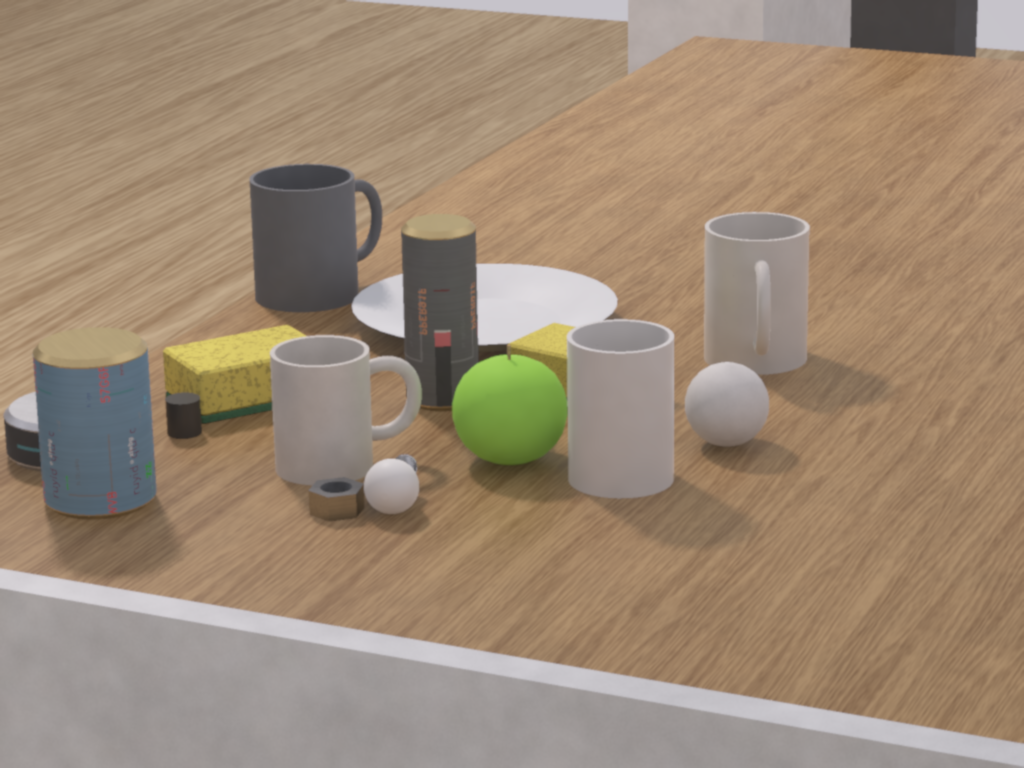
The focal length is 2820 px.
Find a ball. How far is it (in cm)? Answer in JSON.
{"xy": [727, 404], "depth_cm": 190.5}
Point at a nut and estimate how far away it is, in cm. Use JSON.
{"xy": [336, 499], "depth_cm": 181.7}
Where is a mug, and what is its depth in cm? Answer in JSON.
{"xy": [620, 408], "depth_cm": 183.1}
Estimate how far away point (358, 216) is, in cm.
522.4
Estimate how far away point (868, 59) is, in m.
3.06
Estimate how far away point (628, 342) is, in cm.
188.6
